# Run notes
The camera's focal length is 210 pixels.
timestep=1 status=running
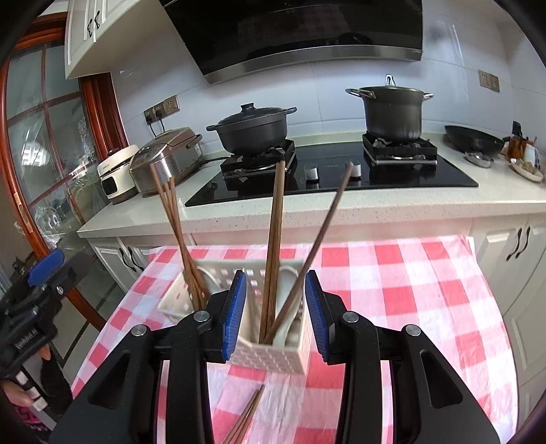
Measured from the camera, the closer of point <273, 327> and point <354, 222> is point <273, 327>.
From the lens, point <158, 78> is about 78.8 centimeters away.
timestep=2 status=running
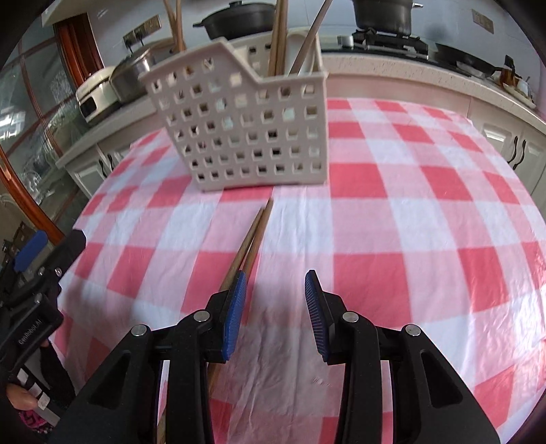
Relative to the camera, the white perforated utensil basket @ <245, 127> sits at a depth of 15.7 centimeters.
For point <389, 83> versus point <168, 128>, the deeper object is point <389, 83>.
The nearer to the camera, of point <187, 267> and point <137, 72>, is point <187, 267>.
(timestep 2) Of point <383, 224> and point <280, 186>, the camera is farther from point <280, 186>.
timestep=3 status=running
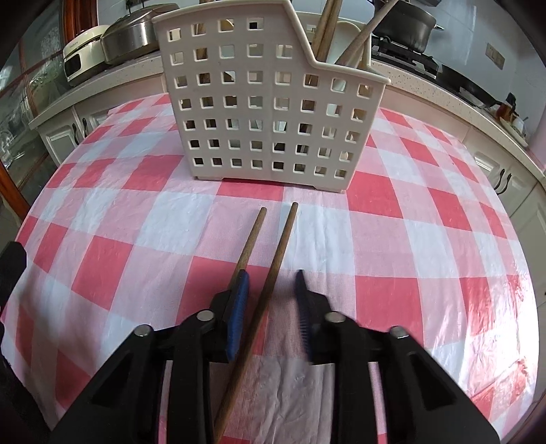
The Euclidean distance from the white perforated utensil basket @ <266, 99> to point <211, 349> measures 13.5 centimeters.
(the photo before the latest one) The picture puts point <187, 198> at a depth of 22.8 centimeters.
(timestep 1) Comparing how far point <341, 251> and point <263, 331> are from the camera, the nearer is point <263, 331>.
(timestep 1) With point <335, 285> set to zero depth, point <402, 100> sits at 5.9 centimeters.
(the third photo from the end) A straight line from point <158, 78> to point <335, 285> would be 122.8 centimeters long.
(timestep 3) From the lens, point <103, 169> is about 20.0 centimeters away.
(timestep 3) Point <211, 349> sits 6.4 centimeters from the camera.
